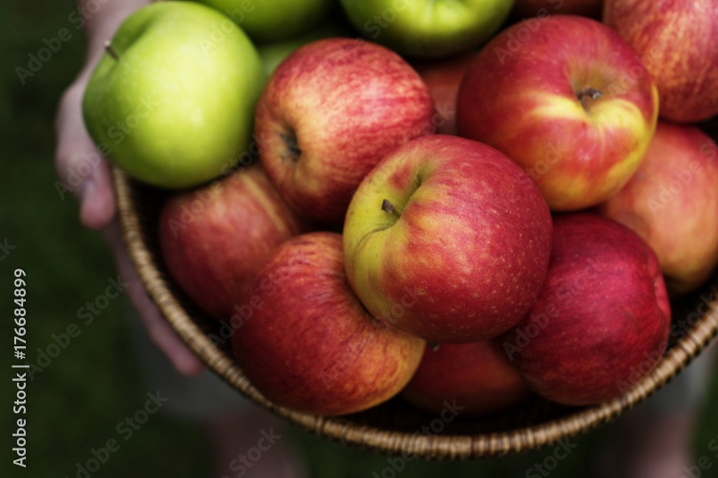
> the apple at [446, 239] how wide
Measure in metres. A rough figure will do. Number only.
0.07
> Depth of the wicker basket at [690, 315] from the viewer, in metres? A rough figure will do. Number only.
0.50
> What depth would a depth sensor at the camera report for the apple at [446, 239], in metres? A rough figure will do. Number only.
0.42
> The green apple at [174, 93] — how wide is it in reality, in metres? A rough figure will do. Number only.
0.07
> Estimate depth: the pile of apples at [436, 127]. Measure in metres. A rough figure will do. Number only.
0.51
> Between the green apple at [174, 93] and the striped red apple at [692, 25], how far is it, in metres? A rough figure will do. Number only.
0.21
